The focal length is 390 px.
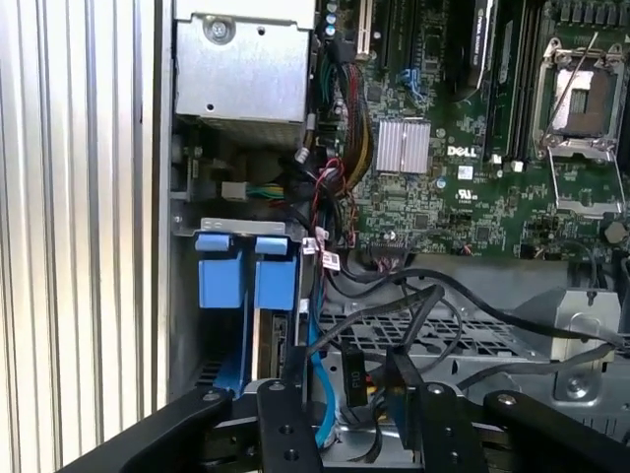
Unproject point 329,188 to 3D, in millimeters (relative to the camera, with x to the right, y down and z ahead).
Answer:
(10, -36, 266)

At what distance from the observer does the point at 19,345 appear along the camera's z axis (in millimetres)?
348

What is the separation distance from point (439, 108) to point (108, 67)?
0.288m

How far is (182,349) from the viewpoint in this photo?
9.57 inches

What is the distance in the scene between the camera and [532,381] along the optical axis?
0.288m

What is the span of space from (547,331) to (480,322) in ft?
0.237

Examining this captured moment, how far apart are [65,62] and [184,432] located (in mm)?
358

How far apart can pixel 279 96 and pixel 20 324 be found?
1.074 ft

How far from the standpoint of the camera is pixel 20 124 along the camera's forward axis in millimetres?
329

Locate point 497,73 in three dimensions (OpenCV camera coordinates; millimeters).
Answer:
(155, -143, 328)

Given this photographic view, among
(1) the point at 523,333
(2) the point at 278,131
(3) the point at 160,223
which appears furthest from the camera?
(1) the point at 523,333

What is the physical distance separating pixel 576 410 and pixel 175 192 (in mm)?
325

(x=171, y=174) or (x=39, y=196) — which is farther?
(x=39, y=196)

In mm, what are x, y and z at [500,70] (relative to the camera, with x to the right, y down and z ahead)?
(156, -144, 324)

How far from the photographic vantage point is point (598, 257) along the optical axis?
1.197 feet

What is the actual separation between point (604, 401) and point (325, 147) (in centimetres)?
29.4

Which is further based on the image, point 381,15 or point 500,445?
point 381,15

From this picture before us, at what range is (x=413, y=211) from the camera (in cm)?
34.8

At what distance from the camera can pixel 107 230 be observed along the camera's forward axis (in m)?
0.345

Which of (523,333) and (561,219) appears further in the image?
(561,219)

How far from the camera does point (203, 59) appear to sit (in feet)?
0.607

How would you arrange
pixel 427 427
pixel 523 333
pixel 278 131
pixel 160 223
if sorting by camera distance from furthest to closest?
pixel 523 333
pixel 278 131
pixel 160 223
pixel 427 427

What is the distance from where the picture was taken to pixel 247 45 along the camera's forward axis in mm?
186
